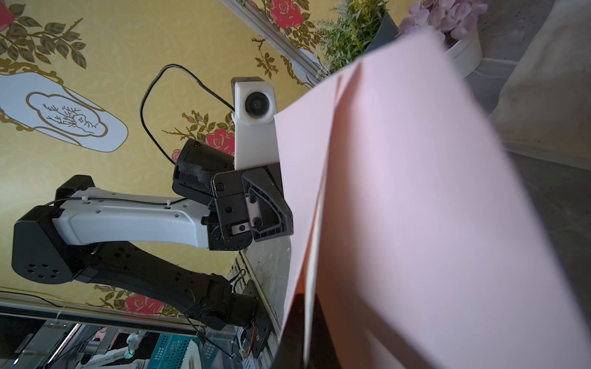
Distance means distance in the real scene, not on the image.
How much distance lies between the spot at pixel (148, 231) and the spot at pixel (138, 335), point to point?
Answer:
Somewhere around 1143 mm.
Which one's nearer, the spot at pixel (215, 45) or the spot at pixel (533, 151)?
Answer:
It's the spot at pixel (533, 151).
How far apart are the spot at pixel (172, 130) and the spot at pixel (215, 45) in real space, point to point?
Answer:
roughly 295 mm
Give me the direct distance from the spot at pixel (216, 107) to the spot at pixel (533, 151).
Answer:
The distance is about 755 mm.
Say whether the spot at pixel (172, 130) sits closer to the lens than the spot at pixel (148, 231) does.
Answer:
No.
